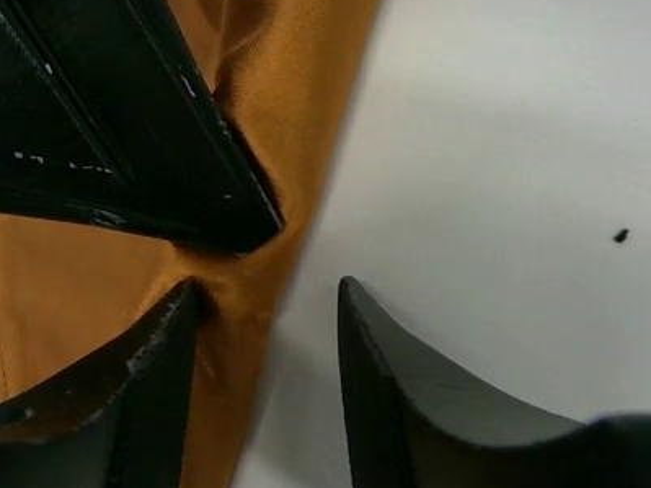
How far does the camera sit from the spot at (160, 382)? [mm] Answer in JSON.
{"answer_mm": 97}

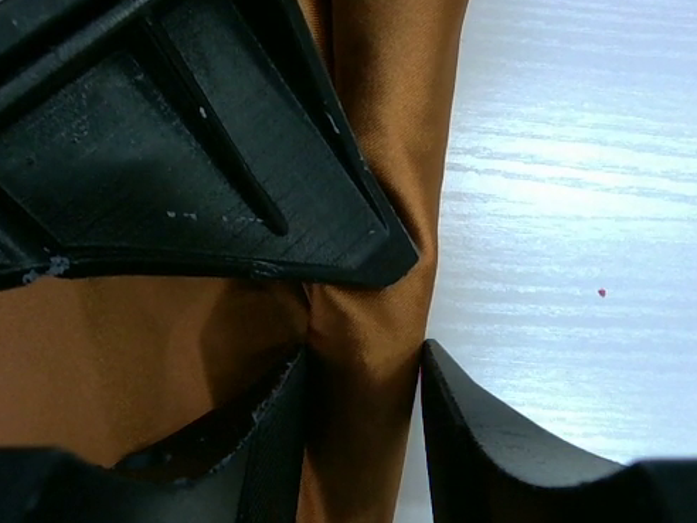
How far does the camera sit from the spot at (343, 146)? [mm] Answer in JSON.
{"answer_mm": 118}

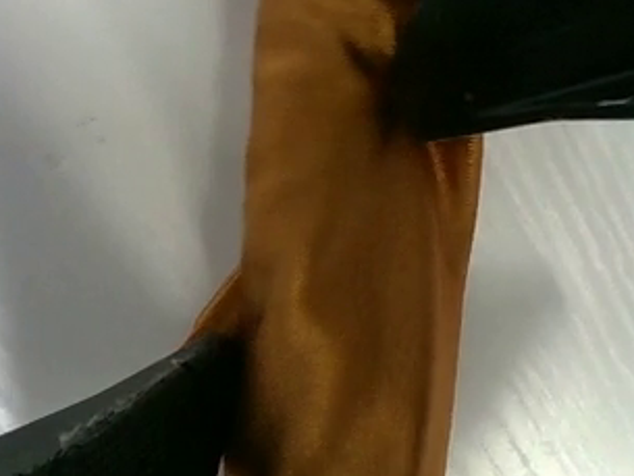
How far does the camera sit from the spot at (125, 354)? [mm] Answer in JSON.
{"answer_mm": 153}

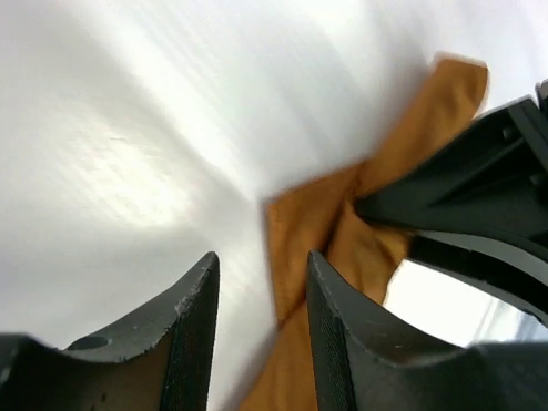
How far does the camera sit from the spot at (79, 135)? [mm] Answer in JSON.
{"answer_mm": 143}

